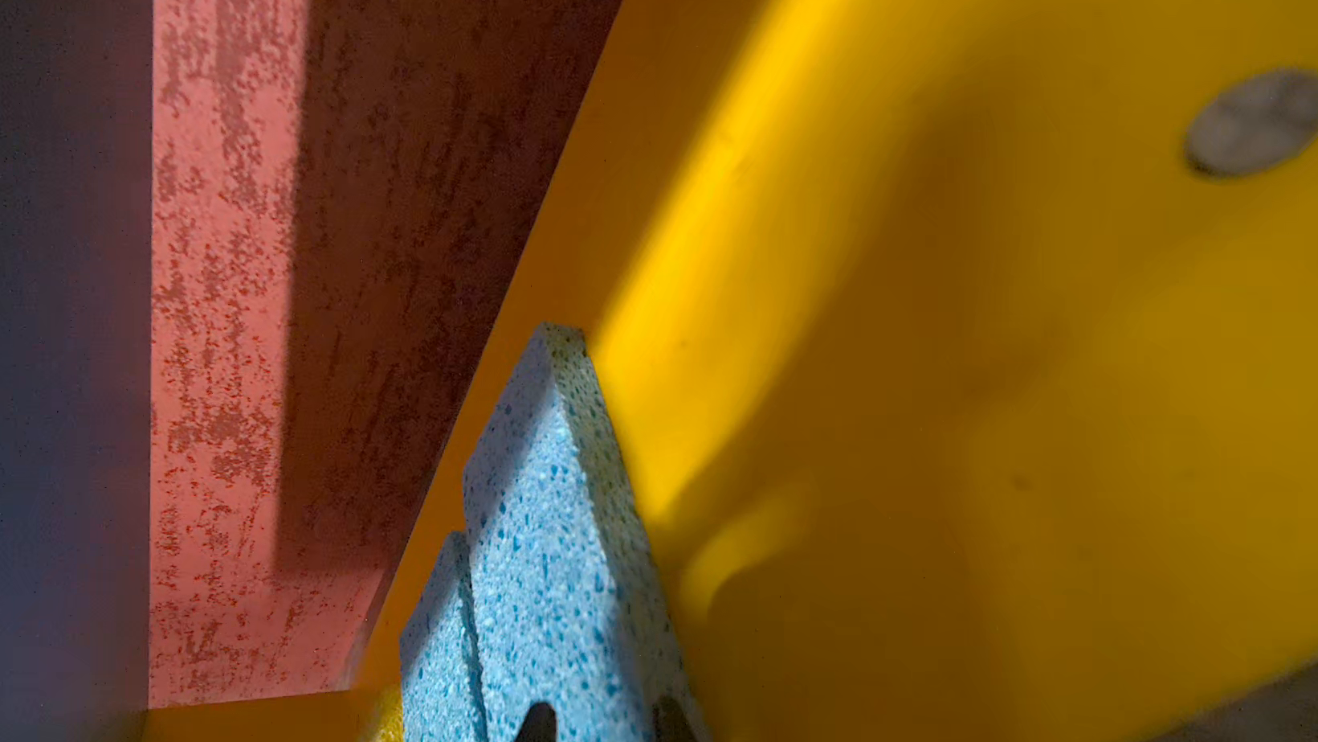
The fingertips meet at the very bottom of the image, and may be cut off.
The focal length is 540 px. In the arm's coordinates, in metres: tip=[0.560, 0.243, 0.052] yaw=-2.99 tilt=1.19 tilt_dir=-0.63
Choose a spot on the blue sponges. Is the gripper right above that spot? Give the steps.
Blue sponges: at (559, 553)
Spot straight below the gripper: (637, 726)
Offset right in the image ≈ -0.029 m
Offset up in the image ≈ 0.030 m
Image right, in the arm's axes = (cos(yaw), sin(yaw)) = (cos(-2.99), sin(-2.99)) = (-0.989, -0.151)
Image up, in the arm's axes = (-sin(yaw), cos(yaw)) = (0.151, -0.989)
Move = offset right · image right + offset up · image up = -0.029 · (-0.989, -0.151) + 0.030 · (0.151, -0.989) = (0.033, -0.025) m
Target = tip + move = (0.560, 0.243) + (0.033, -0.025) = (0.593, 0.218) m
Length of the move = √(0.033² + (-0.025)²) = 0.041 m
Lined up (within 0.02 m)? 0.041 ≥ 0.02, so no
